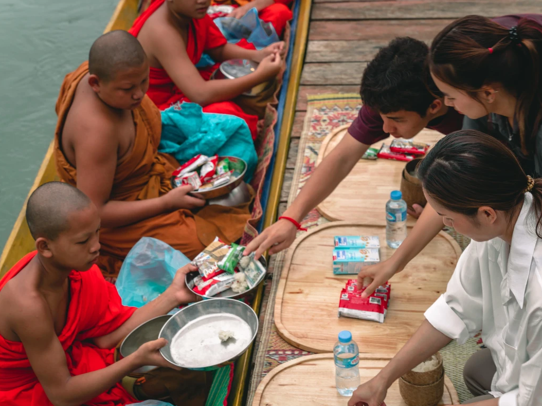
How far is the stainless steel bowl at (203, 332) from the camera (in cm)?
215.2
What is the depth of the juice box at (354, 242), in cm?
244.9
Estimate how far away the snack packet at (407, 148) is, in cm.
300.2
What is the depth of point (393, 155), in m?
3.000
